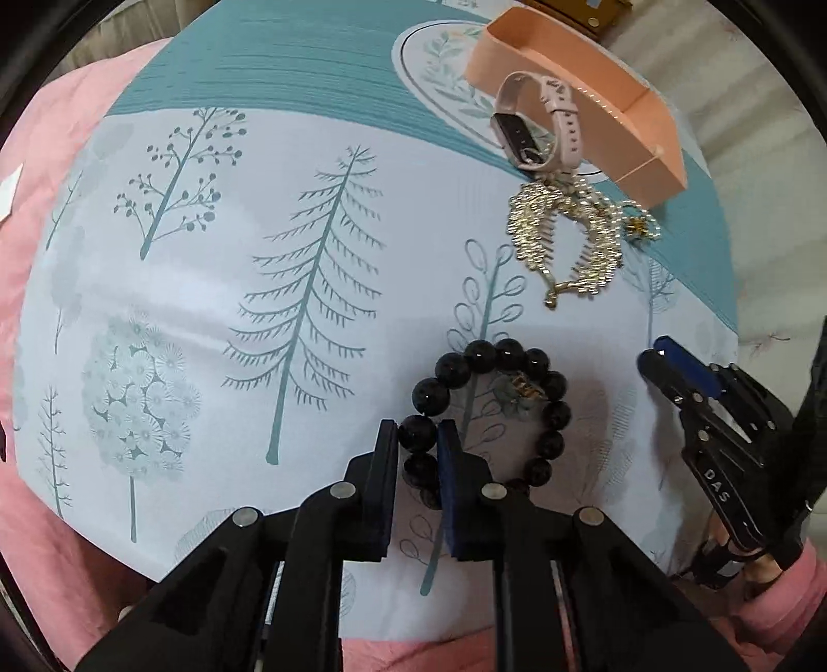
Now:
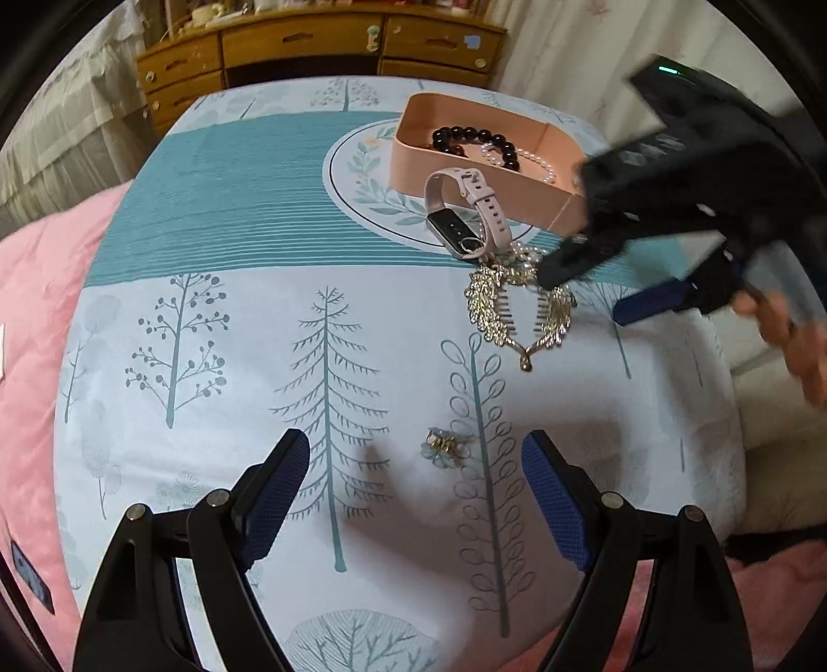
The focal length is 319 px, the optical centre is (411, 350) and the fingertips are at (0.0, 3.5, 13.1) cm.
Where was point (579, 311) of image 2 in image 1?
[622, 274]
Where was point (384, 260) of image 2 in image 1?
[433, 139]
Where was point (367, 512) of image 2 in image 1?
[321, 403]
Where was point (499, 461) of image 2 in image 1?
[486, 395]
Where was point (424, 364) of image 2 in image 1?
[440, 257]
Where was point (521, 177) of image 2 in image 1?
[608, 115]
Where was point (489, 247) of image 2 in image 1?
[552, 164]
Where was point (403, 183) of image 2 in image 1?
[479, 75]
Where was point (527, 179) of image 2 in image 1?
[614, 120]
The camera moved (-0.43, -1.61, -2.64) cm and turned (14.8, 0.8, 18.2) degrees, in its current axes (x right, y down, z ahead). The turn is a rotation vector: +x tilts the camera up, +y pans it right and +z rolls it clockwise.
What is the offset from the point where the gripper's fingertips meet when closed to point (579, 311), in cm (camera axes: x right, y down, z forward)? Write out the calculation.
In image 1: (622, 274)
Lens distortion: too large to triangulate
Depth ≈ 21.6 cm
Right of the camera ≈ 12.6 cm
Down from the camera ≈ -2.9 cm
From the fingertips = (right, down, depth) − fingertips = (12.6, -2.9, 21.6) − (0.0, 3.5, 13.1) = (12.6, -6.4, 8.5) cm
Between the fingers? no
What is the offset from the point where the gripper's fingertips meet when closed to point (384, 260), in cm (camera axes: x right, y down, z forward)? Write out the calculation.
In image 1: (433, 139)
Lens distortion: too large to triangulate
Depth ≈ 20.5 cm
Right of the camera ≈ -1.8 cm
Down from the camera ≈ -6.0 cm
From the fingertips = (right, down, depth) − fingertips = (-1.8, -6.0, 20.5) − (0.0, 3.5, 13.1) = (-1.8, -9.5, 7.4) cm
Between the fingers? no
